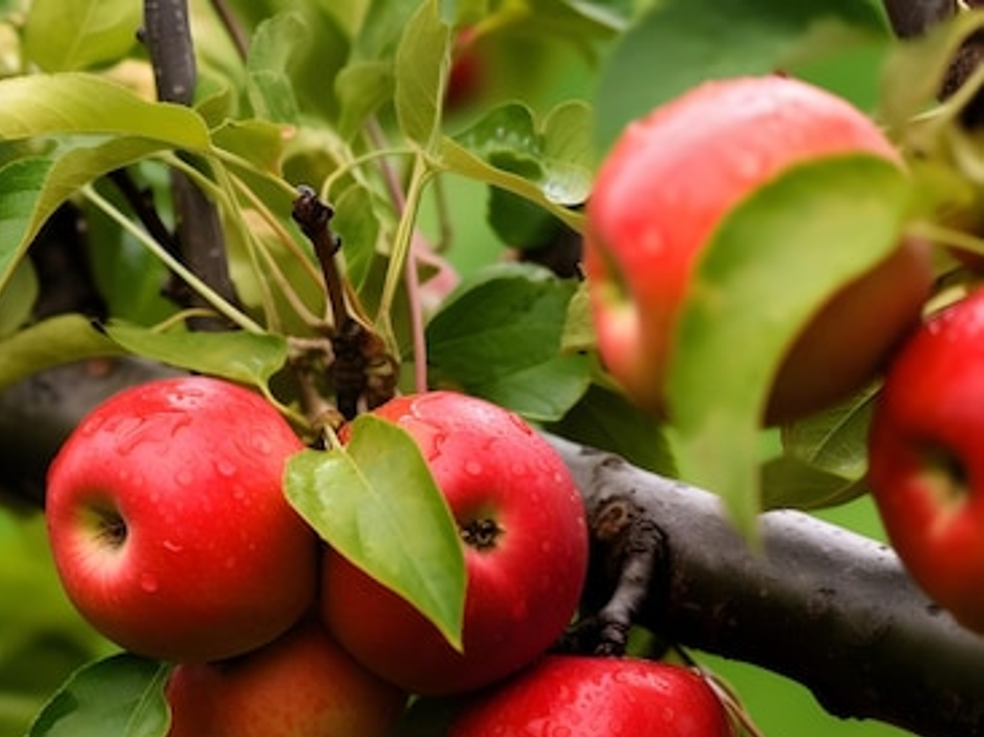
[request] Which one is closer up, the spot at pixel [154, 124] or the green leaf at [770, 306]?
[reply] The green leaf at [770, 306]
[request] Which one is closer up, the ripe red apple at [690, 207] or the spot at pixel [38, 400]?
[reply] The ripe red apple at [690, 207]
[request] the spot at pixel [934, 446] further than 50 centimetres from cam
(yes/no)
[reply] Yes
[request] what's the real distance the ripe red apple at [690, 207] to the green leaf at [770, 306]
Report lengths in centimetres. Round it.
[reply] Around 3 centimetres
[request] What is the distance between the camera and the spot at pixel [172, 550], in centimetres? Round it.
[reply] Around 89 centimetres
